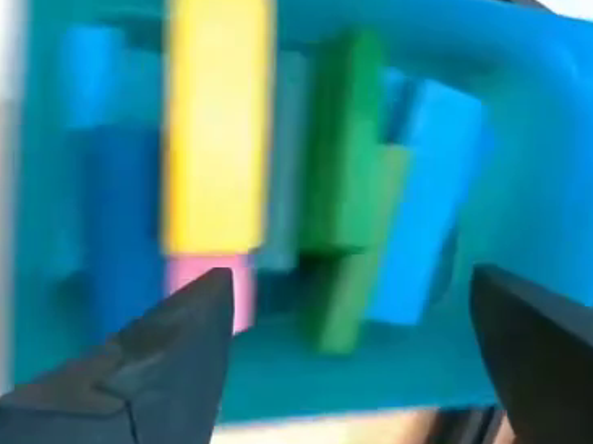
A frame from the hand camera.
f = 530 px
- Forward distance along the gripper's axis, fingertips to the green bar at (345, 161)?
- Around 6.8 cm
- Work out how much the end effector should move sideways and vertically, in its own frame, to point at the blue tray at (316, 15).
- Left 0.5 cm / up 5.5 cm
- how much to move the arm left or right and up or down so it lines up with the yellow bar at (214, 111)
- Left 3.4 cm / up 3.0 cm
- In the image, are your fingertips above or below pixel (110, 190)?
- Below
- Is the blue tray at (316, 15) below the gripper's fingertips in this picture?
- No
